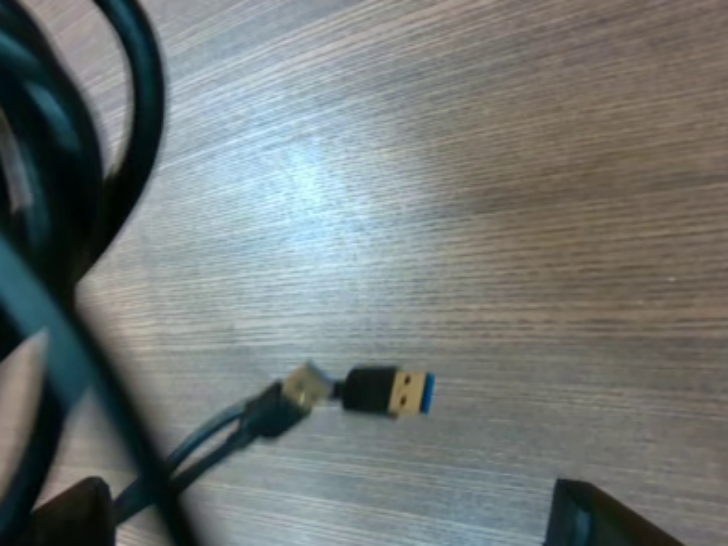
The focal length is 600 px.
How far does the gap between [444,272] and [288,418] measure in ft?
0.386

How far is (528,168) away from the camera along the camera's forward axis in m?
0.237

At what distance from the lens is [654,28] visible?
21.1cm

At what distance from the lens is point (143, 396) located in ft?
1.218

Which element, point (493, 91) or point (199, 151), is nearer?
point (493, 91)

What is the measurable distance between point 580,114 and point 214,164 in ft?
0.617

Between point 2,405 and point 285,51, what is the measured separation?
14.75 inches

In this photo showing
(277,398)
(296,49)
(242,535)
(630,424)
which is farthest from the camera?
(242,535)

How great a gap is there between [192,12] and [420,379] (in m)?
0.230

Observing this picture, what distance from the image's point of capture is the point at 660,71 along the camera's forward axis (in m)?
0.211

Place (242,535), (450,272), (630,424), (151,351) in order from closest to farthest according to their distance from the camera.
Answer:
(630,424) → (450,272) → (242,535) → (151,351)

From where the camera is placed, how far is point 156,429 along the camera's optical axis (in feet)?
1.204

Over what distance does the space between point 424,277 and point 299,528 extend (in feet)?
0.502

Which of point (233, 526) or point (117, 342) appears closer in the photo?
point (233, 526)

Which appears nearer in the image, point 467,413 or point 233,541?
point 467,413

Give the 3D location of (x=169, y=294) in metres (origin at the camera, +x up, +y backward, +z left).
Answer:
(-0.013, -0.351, 0.115)

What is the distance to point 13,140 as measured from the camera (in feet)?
0.273

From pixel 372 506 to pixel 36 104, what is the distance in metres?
0.249

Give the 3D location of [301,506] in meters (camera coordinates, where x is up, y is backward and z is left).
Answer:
(-0.122, -0.310, 0.033)

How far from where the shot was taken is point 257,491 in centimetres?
32.6

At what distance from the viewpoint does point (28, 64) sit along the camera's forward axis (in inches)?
3.27

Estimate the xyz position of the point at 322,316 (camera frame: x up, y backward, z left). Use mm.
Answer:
(-21, -294, 21)

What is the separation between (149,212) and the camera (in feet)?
1.167
